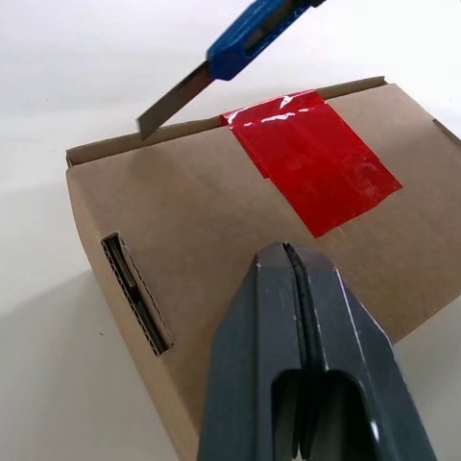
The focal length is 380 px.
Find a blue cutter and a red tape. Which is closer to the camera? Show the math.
Blue cutter: at (265, 18), depth ≈ 11.2 cm
Red tape: at (297, 141), depth ≈ 14.2 cm
Comparison: 11.2 < 14.2
Closer to the camera: blue cutter
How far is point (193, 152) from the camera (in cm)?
12.5
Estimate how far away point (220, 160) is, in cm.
12.6
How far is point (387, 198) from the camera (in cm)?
13.5
